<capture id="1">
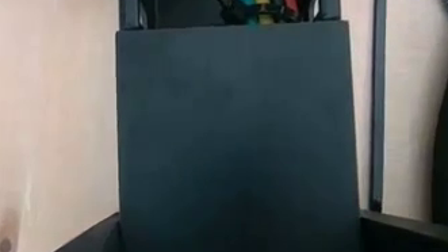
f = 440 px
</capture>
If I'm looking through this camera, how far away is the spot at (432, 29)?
~0.131 m
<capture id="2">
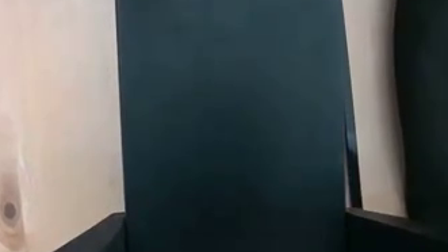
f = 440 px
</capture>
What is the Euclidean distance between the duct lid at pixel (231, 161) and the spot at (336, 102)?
~0.025 m
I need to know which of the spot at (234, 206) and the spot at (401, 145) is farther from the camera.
the spot at (401, 145)
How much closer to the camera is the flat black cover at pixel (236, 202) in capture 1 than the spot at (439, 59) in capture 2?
0.047 m
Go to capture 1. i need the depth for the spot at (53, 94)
~0.127 m
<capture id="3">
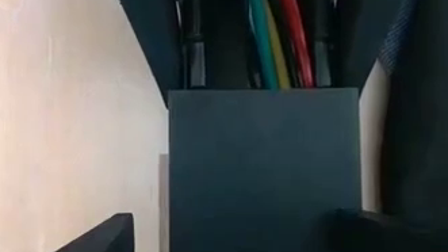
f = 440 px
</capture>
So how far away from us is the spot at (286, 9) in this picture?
~0.119 m
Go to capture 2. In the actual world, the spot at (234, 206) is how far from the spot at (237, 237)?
~0.006 m
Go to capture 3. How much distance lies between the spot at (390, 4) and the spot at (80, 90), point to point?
~0.109 m
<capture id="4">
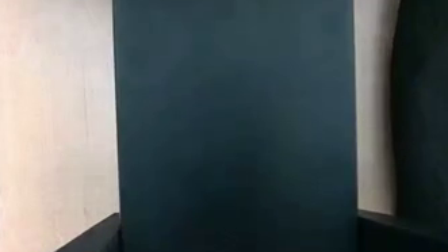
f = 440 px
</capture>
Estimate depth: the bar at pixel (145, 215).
~0.084 m
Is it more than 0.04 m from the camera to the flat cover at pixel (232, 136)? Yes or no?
yes
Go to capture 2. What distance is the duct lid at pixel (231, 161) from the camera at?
~0.090 m
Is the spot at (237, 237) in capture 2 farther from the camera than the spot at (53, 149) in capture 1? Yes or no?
no
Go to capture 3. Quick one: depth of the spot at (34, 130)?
~0.158 m
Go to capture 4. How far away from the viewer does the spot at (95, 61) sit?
~0.136 m
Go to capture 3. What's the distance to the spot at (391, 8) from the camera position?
~0.106 m
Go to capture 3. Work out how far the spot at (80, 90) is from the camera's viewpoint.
~0.162 m
